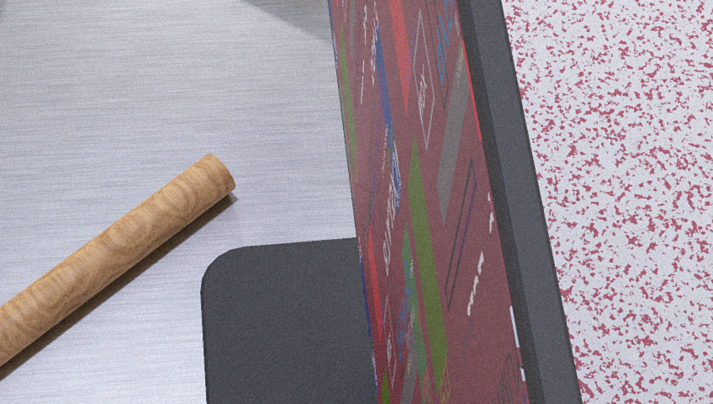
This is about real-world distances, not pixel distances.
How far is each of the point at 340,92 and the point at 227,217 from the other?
4.82 inches

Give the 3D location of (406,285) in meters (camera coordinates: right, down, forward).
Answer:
(0.016, 0.028, 0.433)

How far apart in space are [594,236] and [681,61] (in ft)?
0.455

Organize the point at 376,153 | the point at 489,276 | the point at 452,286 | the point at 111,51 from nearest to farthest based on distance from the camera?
the point at 489,276, the point at 452,286, the point at 376,153, the point at 111,51

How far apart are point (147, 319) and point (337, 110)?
0.170m

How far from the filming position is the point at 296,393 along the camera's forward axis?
2.230 feet

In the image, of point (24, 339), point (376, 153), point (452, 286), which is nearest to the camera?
point (452, 286)

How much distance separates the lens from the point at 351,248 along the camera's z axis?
722 millimetres

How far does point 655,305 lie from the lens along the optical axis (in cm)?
72.2

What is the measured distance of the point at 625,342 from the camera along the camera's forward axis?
0.711 m

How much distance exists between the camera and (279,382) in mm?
682

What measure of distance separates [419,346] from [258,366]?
290 millimetres

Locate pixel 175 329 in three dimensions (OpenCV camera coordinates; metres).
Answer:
(-0.097, 0.069, 0.706)

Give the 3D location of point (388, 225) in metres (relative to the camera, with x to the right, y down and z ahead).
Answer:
(0.012, 0.008, 0.474)

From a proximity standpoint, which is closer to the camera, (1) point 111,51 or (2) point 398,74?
(2) point 398,74

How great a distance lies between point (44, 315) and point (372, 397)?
17.6 centimetres

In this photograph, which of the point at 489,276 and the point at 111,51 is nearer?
the point at 489,276

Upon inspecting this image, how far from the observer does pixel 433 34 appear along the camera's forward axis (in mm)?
327

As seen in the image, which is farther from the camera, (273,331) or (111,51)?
(111,51)

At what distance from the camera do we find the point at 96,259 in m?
0.697

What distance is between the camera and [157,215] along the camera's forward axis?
0.711m

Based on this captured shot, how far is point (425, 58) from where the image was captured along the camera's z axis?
346mm

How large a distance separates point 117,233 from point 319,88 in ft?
0.517
